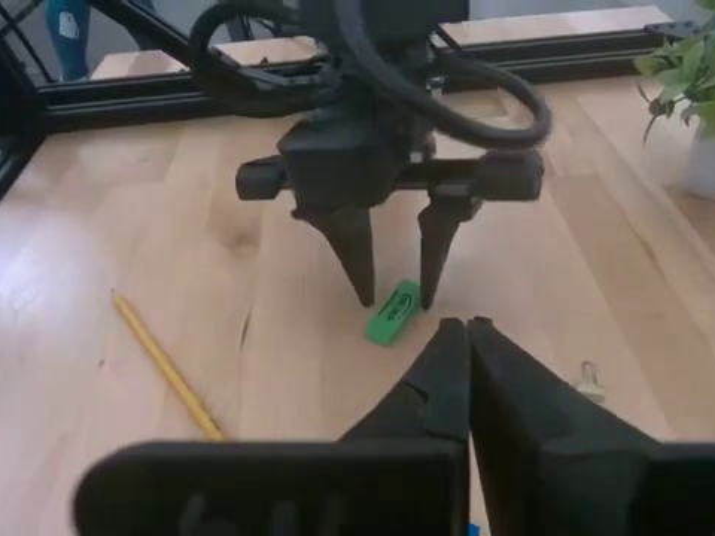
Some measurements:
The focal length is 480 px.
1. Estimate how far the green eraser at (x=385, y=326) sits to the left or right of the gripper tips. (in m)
left: 0.036 m
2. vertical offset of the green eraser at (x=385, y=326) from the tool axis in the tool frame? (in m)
down: 0.090 m
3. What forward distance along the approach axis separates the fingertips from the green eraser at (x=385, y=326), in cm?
17.9 cm
